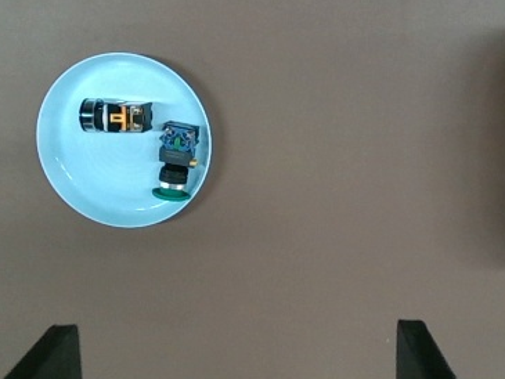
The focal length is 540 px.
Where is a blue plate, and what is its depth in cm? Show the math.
Pixel: (103, 173)
Edge pixels: (64, 199), (183, 80)
Apparent size = sqrt((183 - 64)^2 + (199 - 80)^2) = 168 px
Real size ≈ 18.4 cm
Depth = focal length * real size / apparent size = 540 * 18.4 / 168 = 59.1 cm
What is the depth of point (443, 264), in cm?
57.5
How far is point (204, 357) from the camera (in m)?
0.612
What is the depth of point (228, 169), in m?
0.572
